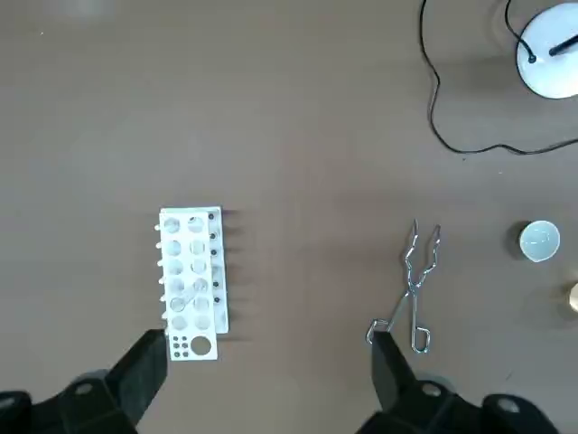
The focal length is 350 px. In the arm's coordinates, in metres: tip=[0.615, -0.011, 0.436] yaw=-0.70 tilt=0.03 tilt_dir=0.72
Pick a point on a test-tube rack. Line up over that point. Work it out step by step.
Test-tube rack: at (192, 271)
Going straight down, the gripper lands at: (288, 226)
Error right in the picture ≈ -0.137 m
Error up in the picture ≈ -0.055 m
Picture right, in the arm's axes = (cos(yaw), sin(yaw)) = (cos(-0.70), sin(-0.70)) = (0.765, -0.644)
Picture up, in the arm's axes = (-sin(yaw), cos(yaw)) = (0.644, 0.765)
Move = error right · picture right + error up · picture up = -0.137 · (0.765, -0.644) + (-0.055) · (0.644, 0.765) = (-0.140, 0.046) m
New position = tip + move = (0.615, -0.011) + (-0.140, 0.046) = (0.475, 0.035) m
Distance to move = √((-0.140)² + 0.046²) = 0.147 m
Already lined up (within 0.02 m)? 0.147 ≥ 0.02, so no
